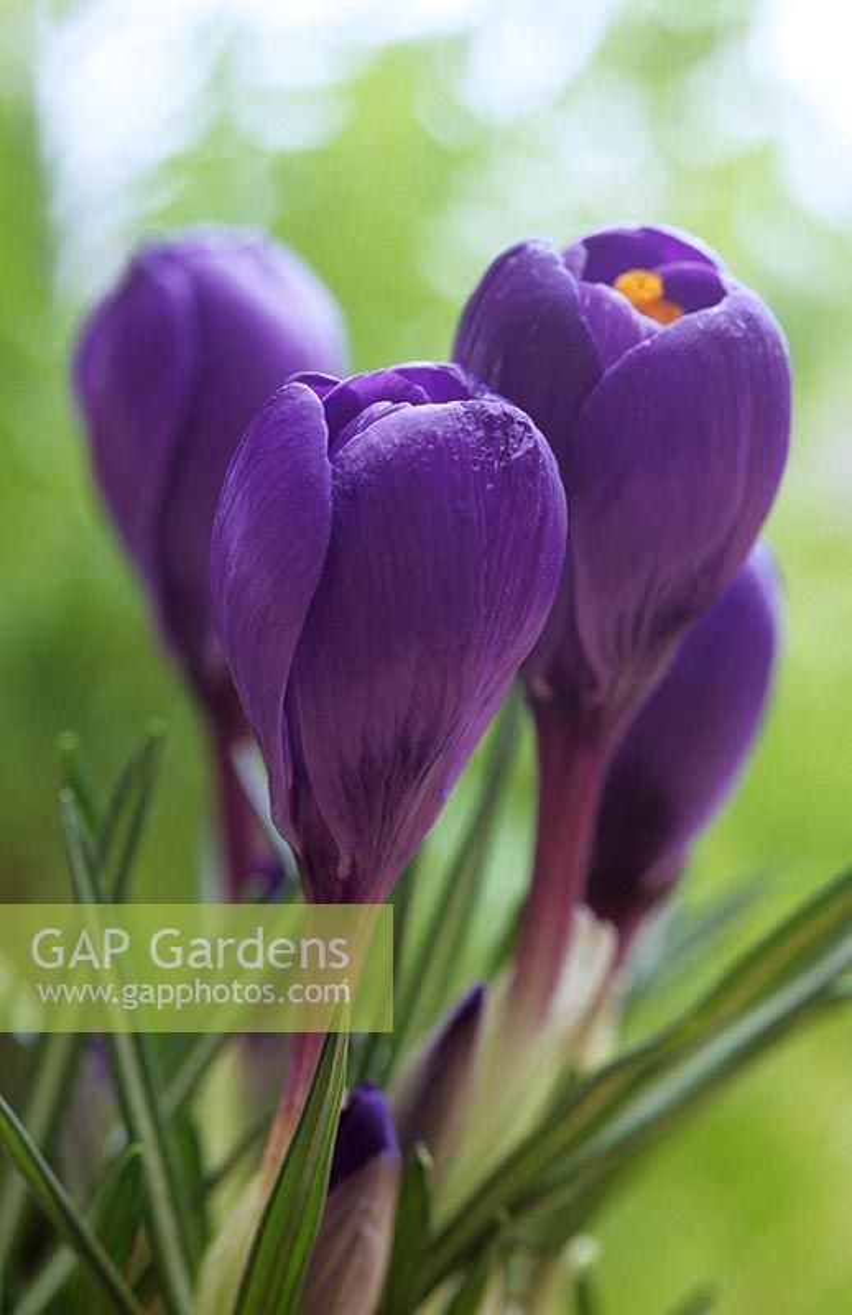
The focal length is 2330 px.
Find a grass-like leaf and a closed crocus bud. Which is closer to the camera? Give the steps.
Grass-like leaf: pixel (456, 896), depth ≈ 24.5 cm
Closed crocus bud: pixel (634, 492), depth ≈ 19.3 cm
Compare the depths: 19.3 < 24.5
Closer: closed crocus bud
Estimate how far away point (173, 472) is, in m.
0.249
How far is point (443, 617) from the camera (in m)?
0.178
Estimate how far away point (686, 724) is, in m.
0.227
